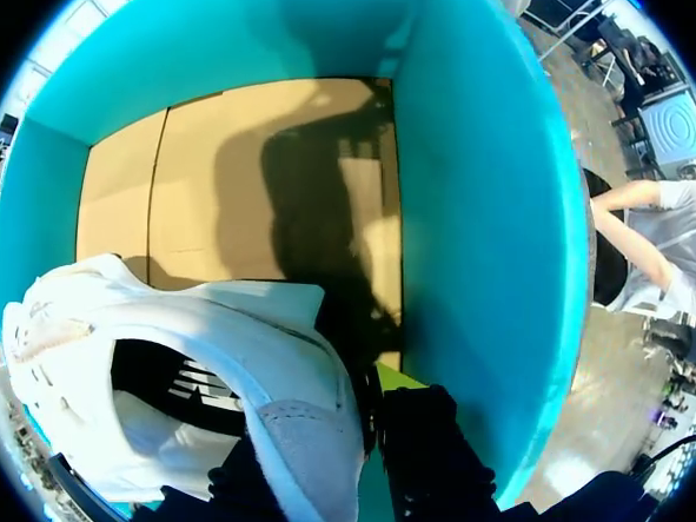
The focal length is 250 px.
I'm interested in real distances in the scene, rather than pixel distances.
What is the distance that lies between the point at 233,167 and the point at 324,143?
0.07m

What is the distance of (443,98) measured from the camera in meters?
0.09

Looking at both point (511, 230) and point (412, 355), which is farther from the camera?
point (412, 355)

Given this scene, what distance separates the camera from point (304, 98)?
167mm

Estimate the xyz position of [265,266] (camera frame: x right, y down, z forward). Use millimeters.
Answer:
(-56, 4, 163)

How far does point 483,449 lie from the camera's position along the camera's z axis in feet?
0.20

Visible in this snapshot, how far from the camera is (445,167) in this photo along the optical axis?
3.93 inches

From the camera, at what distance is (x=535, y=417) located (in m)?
0.04

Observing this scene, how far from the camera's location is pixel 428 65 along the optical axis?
0.318 ft

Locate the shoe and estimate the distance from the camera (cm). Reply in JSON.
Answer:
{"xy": [156, 316], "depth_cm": 7.3}

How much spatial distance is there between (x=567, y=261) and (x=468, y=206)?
4.9cm

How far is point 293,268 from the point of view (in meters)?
0.17

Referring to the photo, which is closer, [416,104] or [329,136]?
[416,104]

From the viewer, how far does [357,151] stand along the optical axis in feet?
0.55

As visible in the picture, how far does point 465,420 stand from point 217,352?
97 millimetres

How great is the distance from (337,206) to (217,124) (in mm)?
127

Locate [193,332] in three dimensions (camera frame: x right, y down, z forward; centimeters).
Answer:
(-5.1, 2.3, 6.9)

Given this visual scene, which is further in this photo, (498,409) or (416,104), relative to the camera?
(416,104)
